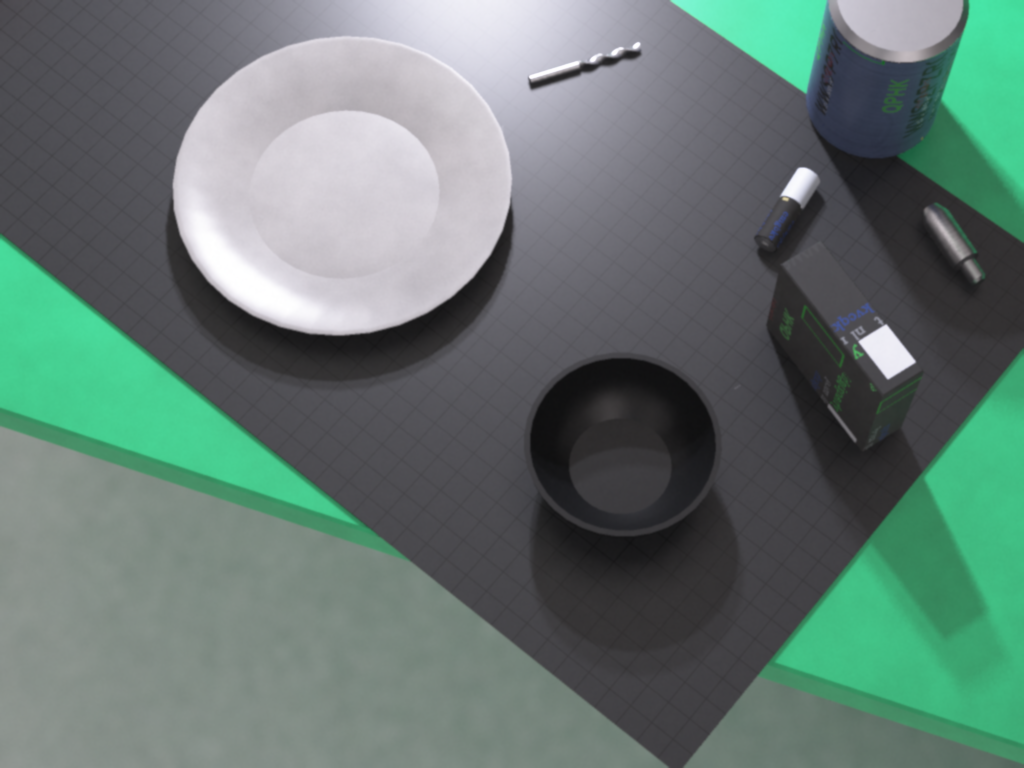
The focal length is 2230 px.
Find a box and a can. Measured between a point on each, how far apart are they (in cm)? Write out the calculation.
Box: pixel (842, 346), depth ≈ 113.0 cm
Can: pixel (882, 72), depth ≈ 117.0 cm
Gap in the image plane ≈ 14.7 cm
Depth gap = 117.0 − 113.0 = 4.0 cm
Distance = √(gap in the image plane² + depth gap²) = √(14.7² + 4.0²) = 15.2 cm
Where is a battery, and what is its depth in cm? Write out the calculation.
Pixel: (787, 209)
Edges: (762, 248), (811, 171)
Size in the image = √((811 − 762)² + (248 − 171)²) = 91 px
True size ≈ 5.3 cm
Distance from the camera = focal length × true size ÷ size in the image = 2230 × 5.3 ÷ 91 = 129.9 cm
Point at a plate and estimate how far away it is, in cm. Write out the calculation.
Pixel: (342, 185)
Edges: (178, 226), (505, 145)
Size in the image = √((505 − 178)² + (226 − 145)²) = 337 px
True size ≈ 18.6 cm
Distance from the camera = focal length × true size ÷ size in the image = 2230 × 18.6 ÷ 337 = 123.1 cm
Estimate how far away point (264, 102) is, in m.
1.260
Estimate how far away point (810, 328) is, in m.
1.157
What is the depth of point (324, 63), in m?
1.267
